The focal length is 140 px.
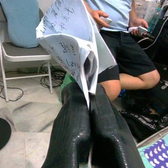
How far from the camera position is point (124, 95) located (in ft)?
4.05

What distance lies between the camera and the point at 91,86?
74 mm

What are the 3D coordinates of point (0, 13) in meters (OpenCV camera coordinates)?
(-0.618, -0.528, 0.992)

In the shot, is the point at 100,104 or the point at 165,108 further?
the point at 165,108

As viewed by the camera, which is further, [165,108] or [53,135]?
[165,108]

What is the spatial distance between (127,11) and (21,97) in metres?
0.98

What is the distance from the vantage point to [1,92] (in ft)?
3.62

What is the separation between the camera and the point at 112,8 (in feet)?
2.64

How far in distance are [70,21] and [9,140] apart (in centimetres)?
92.5

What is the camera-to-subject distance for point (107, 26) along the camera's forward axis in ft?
2.32

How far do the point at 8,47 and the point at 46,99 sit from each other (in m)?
0.50

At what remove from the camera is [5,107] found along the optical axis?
1.00 m

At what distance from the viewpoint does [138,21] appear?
2.987ft

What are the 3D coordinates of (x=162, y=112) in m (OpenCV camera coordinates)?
(0.619, 0.229, 1.170)

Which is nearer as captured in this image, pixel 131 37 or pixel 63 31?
pixel 63 31

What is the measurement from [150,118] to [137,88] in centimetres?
29.0

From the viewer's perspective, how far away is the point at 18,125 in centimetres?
91.3

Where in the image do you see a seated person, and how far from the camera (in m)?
[125, 45], 0.878 m
